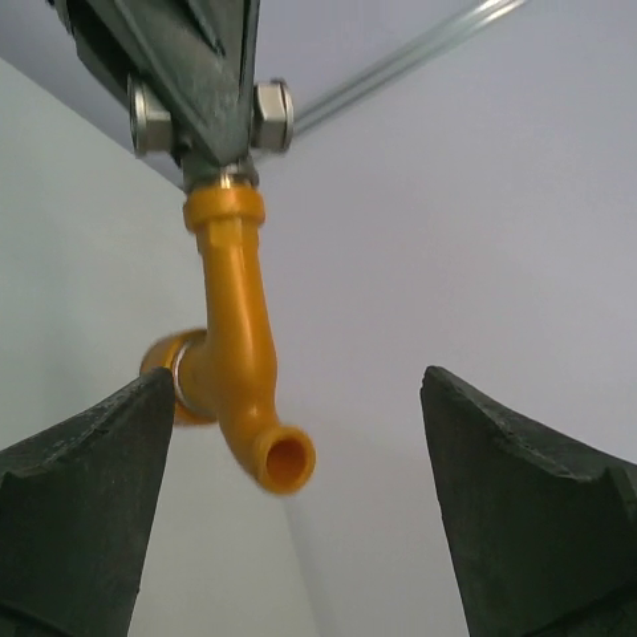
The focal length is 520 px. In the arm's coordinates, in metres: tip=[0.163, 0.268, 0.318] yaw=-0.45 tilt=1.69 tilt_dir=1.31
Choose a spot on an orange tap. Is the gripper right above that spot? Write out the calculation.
Orange tap: pixel (235, 333)
Going straight down, the gripper lands at: (250, 397)
Gap right in the picture ≈ -0.013 m
Gap up in the picture ≈ 0.016 m
Picture right, in the arm's axes = (cos(yaw), sin(yaw)) = (cos(-0.45), sin(-0.45)) = (0.900, -0.435)
Picture up, in the arm's axes = (-sin(yaw), cos(yaw)) = (0.435, 0.900)
Move = gap right × picture right + gap up × picture up = -0.013 × (0.900, -0.435) + 0.016 × (0.435, 0.900) = (-0.005, 0.020) m
Goal = tip + move = (0.163, 0.268) + (-0.005, 0.020) = (0.158, 0.288) m
Length of the move = √((-0.005)² + 0.020²) = 0.021 m
Lined up (within 0.02 m)? 0.021 ≥ 0.02, so no
